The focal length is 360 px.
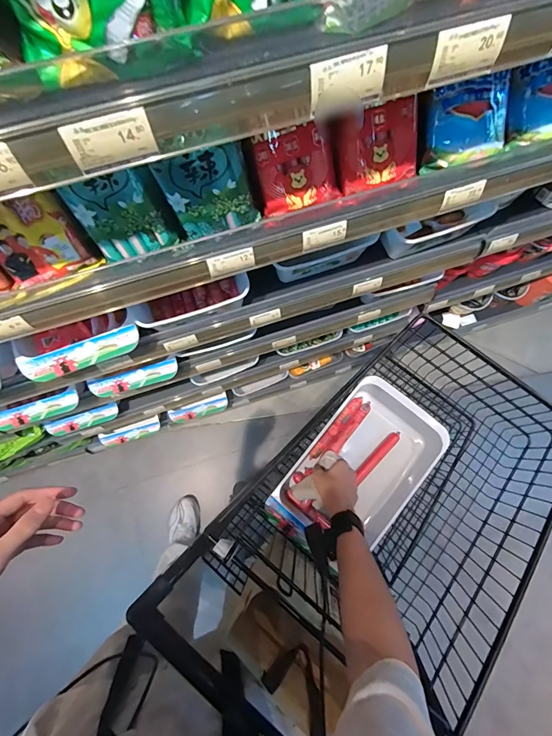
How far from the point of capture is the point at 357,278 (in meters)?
0.750

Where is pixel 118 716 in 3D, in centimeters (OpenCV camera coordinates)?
(-20.3, 45.1, 46.8)

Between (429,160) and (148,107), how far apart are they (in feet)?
1.305

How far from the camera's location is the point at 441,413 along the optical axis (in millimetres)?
844

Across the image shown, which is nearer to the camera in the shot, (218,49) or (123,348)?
(218,49)

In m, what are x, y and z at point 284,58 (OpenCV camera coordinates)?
(0.006, -0.244, 0.286)

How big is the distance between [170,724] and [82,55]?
679 millimetres

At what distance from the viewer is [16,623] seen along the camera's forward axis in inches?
53.73

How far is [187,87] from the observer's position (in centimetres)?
28.1

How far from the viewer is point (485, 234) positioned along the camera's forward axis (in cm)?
76.4

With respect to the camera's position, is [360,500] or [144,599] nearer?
[144,599]

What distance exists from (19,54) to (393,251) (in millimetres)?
636

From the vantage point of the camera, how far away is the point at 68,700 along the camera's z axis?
1.752 ft

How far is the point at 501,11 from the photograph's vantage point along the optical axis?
0.977 feet

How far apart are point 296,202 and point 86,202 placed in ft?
0.821

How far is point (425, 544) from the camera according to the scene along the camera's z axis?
781mm

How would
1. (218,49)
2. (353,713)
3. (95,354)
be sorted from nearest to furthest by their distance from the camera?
(218,49) → (353,713) → (95,354)

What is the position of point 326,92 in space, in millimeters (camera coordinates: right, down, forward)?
(43, -234, 308)

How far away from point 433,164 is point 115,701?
2.830 feet

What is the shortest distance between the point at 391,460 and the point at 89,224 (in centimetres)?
71.9

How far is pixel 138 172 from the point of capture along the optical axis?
395mm

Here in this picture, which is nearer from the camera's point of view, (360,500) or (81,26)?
(81,26)

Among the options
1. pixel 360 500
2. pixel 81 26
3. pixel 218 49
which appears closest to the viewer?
pixel 81 26
